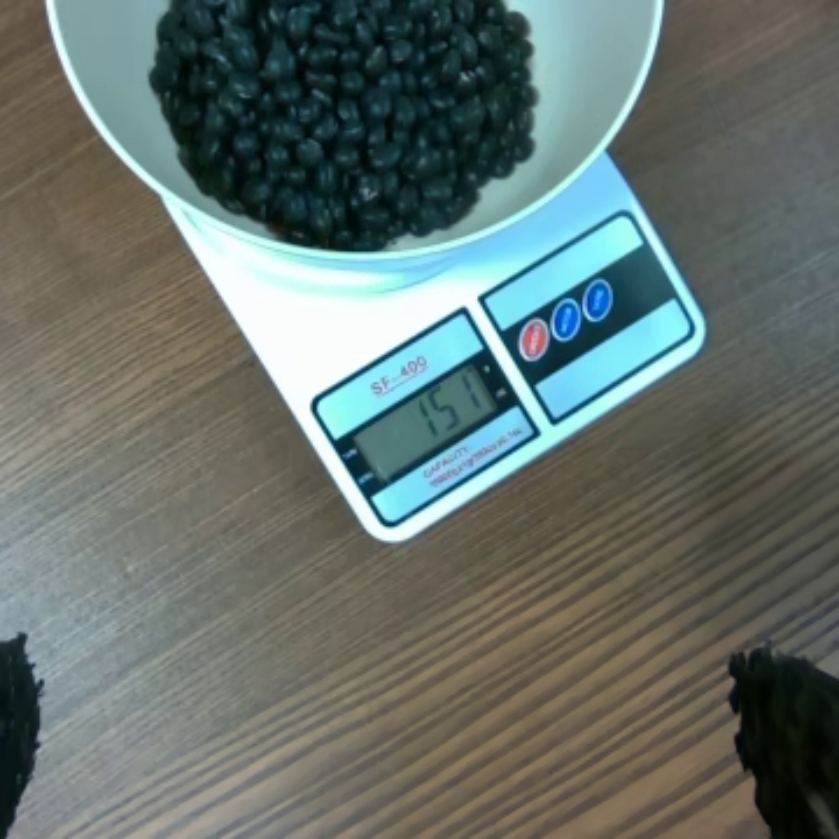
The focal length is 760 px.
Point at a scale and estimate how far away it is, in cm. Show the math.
Position in the image: (441, 374)
Edges: (276, 383), (618, 174)
Span in the image = √((618 - 276)² + (383 - 174)²) = 401 px
Physical span ≈ 15.0 cm
Distance = focal length · physical span / span in the image = 760 · 15.0 / 401 = 28.4 cm
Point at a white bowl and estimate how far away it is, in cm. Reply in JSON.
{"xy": [593, 36], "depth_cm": 23.8}
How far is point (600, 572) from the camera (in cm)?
29.7
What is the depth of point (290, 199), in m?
0.245
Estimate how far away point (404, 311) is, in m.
0.276
